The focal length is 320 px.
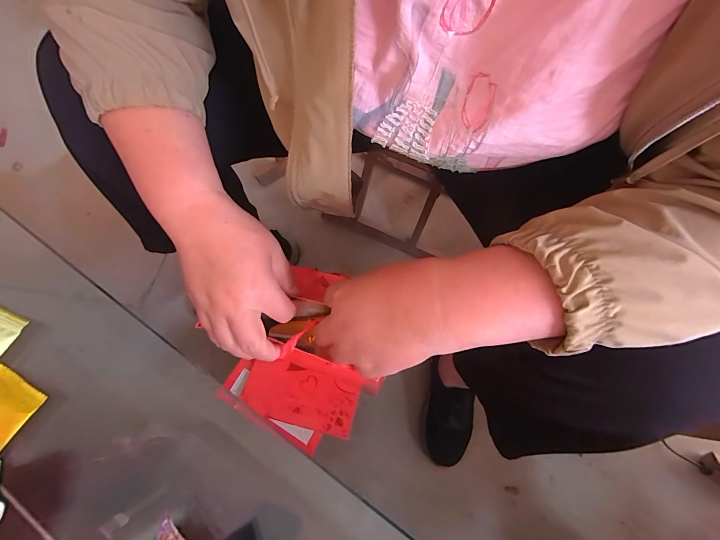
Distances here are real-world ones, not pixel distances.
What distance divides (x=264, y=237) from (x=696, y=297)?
30.2cm

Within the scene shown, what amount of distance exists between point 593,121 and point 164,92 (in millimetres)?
321

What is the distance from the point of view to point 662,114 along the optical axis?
0.562 ft

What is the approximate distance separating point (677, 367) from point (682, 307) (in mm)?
157

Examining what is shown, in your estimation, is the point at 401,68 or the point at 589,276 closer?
the point at 589,276

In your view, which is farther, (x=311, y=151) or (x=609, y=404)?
(x=609, y=404)

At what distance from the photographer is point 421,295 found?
0.705ft

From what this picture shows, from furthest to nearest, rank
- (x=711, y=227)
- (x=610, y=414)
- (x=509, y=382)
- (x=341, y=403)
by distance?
(x=341, y=403) → (x=509, y=382) → (x=610, y=414) → (x=711, y=227)

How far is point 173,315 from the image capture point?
73.1 cm

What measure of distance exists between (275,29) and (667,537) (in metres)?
0.994

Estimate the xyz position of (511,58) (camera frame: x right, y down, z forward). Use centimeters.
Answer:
(8.7, -12.1, 18.2)

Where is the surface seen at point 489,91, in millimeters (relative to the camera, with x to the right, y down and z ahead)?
(83, -115, 204)

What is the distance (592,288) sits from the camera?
184mm

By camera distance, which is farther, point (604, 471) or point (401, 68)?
point (604, 471)

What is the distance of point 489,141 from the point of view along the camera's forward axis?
0.720 feet

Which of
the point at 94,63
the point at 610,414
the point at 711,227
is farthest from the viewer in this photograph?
the point at 610,414

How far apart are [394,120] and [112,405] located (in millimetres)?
726

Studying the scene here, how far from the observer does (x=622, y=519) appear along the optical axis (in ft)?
2.027

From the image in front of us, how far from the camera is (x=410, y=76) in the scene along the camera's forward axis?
0.213 m

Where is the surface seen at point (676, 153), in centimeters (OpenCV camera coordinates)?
(18.6, -6.9, 18.7)

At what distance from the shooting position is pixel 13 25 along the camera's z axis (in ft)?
3.411

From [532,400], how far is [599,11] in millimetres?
413

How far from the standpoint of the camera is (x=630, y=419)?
0.986 feet
